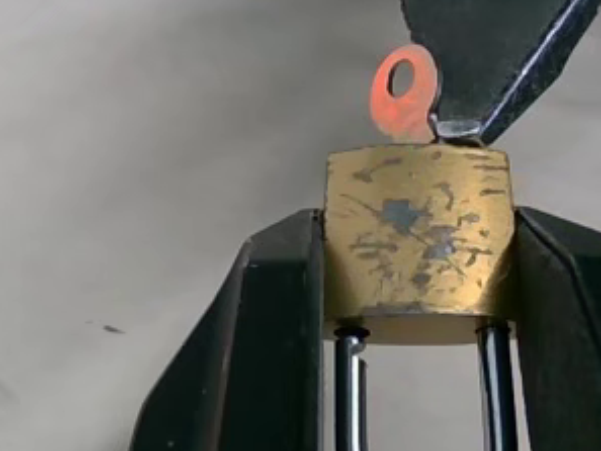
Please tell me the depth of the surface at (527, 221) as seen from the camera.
0.098 metres.
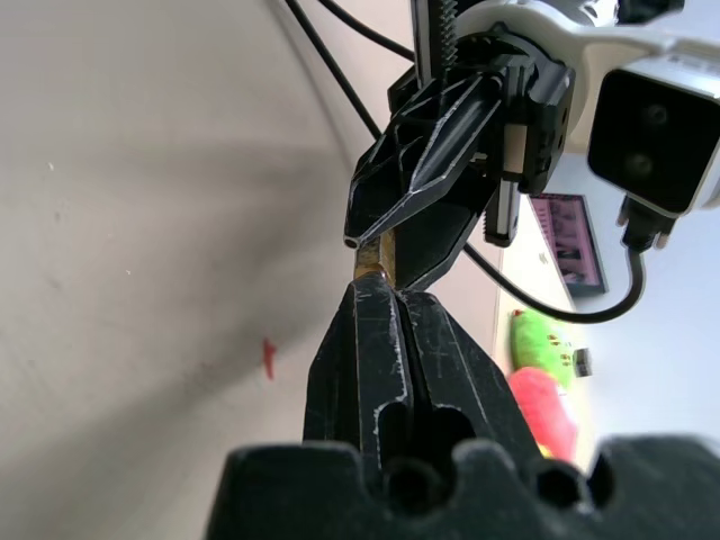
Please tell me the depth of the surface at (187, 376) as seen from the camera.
0.150 metres.
